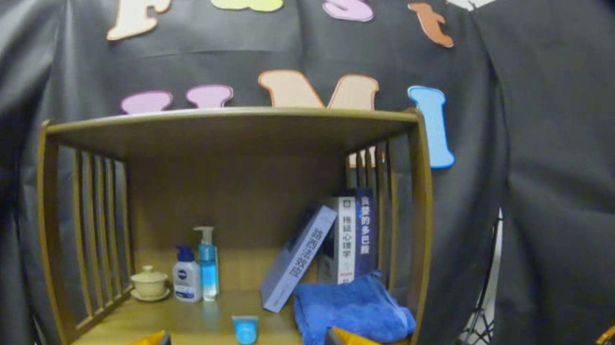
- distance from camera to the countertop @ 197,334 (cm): 40.2
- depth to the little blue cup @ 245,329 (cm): 38.2
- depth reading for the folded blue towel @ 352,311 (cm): 40.7
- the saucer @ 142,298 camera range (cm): 51.0
